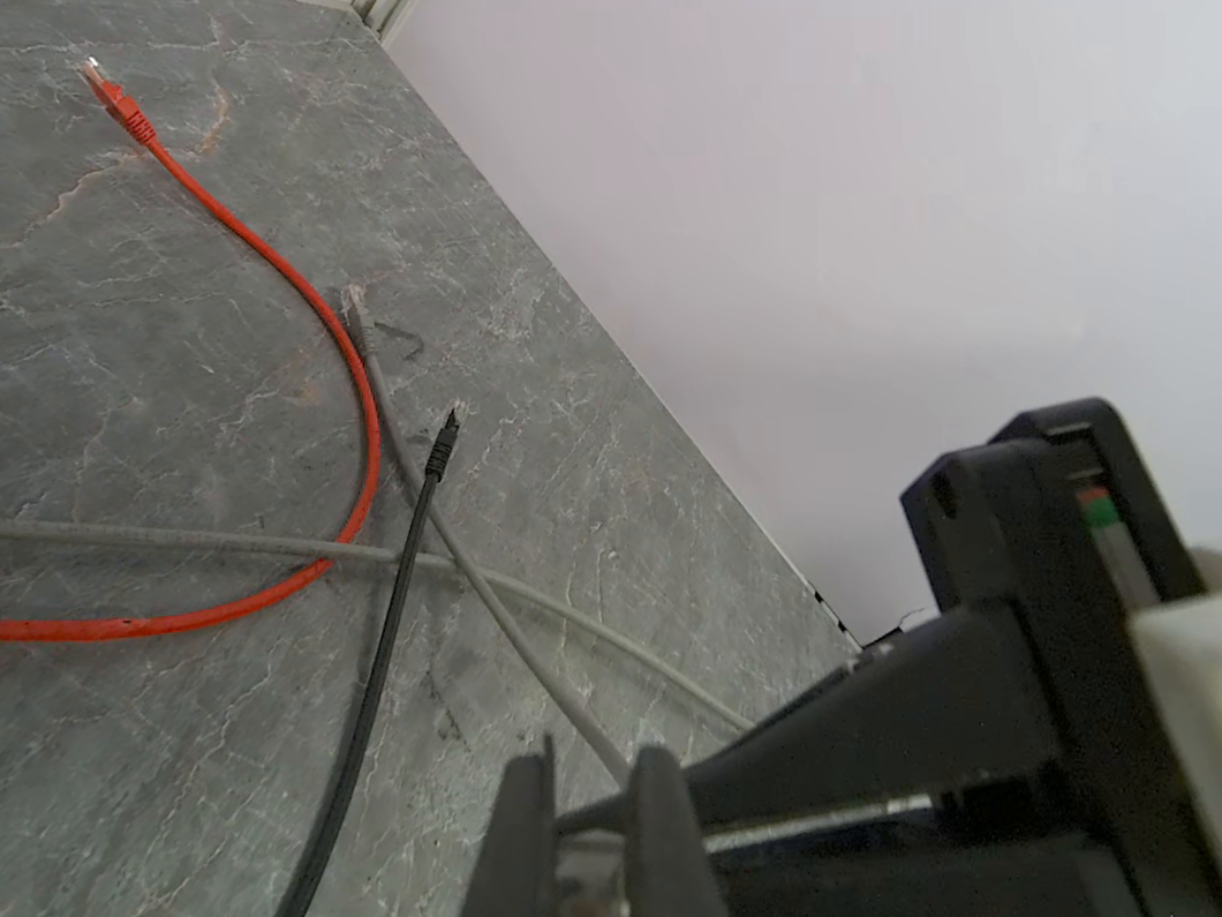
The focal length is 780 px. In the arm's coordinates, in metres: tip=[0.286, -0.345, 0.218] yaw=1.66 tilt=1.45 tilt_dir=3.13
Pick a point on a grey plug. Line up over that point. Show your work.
Grey plug: pixel (585, 902)
Where the gripper would land: below the image
Error right in the image ≈ 0.000 m
Error up in the image ≈ -0.011 m, ignoring height (the point only appears above the landing spot because of the viewpoint)
Image right, in the arm's axes = (cos(yaw), sin(yaw)) = (cos(1.66), sin(1.66)) = (-0.089, 0.996)
Image up, in the arm's axes = (-sin(yaw), cos(yaw)) = (-0.996, -0.089)
Move = error right × image right + error up × image up = 0.000 × (-0.089, 0.996) + (-0.011) × (-0.996, -0.089) = (0.011, 0.001) m
Goal = tip + move = (0.286, -0.345) + (0.011, 0.001) = (0.297, -0.344) m
Length of the move = √(0.011² + 0.001²) = 0.011 m
Already lined up (within 0.02 m)? 0.011 < 0.02, so yes
